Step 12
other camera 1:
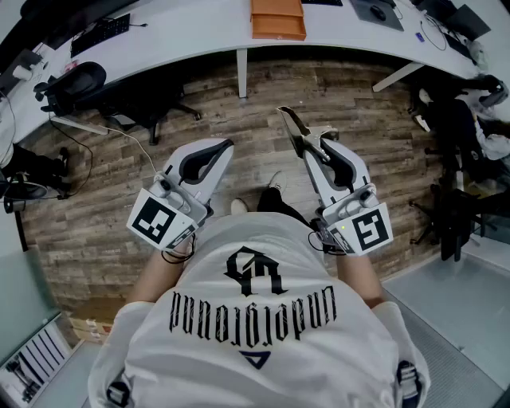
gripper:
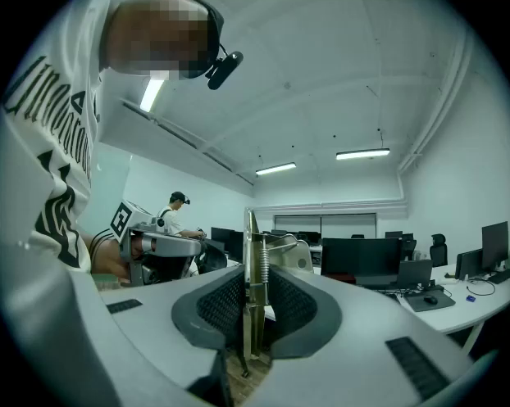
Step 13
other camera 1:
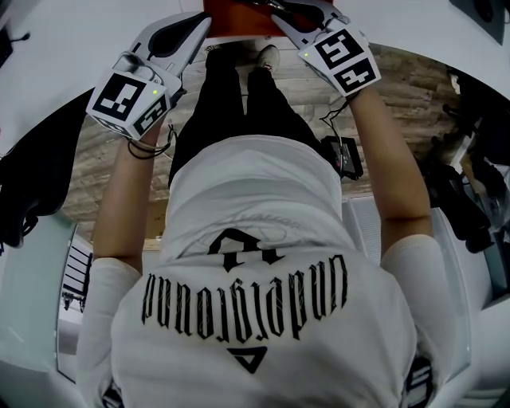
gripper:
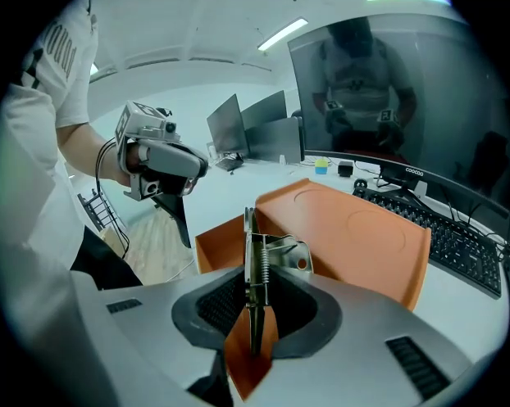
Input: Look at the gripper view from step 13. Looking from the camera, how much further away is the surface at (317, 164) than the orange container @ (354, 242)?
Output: 1.0 ft
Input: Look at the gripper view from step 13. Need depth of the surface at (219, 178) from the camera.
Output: 2.4 ft
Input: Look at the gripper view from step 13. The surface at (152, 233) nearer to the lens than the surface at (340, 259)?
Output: no
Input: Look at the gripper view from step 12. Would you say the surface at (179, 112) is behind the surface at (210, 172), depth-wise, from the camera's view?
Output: no
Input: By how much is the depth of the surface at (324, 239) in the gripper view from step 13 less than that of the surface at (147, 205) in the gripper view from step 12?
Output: 6.8 ft
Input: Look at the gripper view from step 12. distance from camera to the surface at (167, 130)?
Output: 8.7 ft
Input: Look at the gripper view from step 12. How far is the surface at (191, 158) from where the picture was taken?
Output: 10.6 ft
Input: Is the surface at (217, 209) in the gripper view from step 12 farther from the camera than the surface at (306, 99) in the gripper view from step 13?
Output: yes
